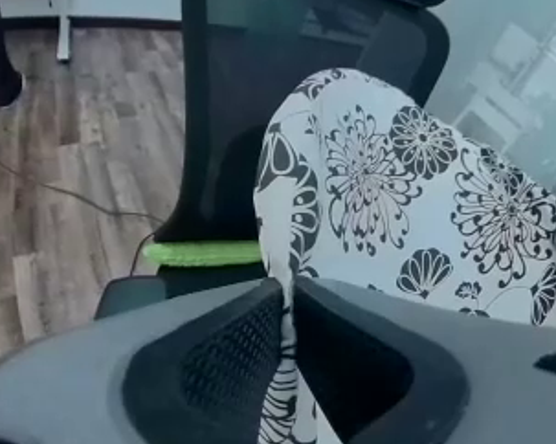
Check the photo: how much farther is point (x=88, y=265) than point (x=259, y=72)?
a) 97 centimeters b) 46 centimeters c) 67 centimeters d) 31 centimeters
b)
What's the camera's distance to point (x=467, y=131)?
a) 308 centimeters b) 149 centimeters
b)
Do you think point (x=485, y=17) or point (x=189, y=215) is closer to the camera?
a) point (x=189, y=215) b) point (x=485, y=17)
a)
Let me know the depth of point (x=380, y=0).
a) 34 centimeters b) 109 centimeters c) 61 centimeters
a)
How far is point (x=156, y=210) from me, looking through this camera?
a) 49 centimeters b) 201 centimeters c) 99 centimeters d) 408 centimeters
c)
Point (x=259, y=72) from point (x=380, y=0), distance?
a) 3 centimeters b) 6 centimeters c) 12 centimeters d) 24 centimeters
d)
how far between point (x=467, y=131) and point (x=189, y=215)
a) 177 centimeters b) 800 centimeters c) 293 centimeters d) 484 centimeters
a)
